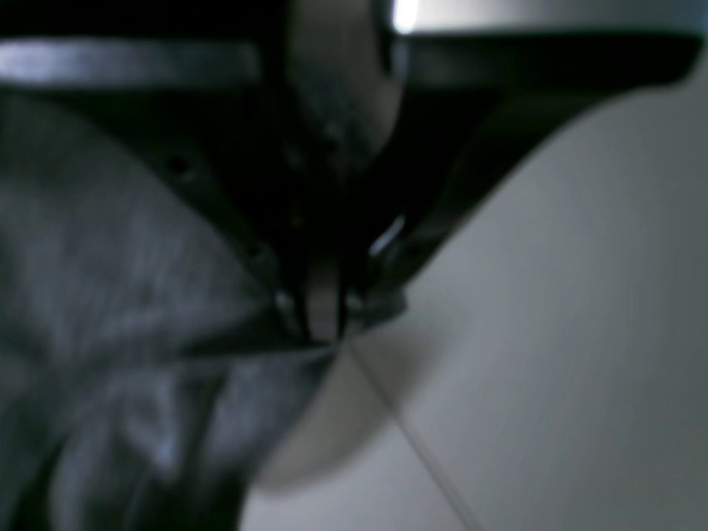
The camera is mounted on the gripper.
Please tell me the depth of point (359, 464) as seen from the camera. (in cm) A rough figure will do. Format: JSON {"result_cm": 17}
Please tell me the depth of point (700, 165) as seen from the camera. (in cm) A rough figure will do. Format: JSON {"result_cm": 16}
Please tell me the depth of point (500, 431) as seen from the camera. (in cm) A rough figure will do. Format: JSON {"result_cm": 17}
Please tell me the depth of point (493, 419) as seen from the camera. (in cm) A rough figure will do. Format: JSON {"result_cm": 17}
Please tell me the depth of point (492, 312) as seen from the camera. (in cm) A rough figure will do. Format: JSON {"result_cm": 16}
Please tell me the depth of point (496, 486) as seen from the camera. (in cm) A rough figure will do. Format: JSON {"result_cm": 18}
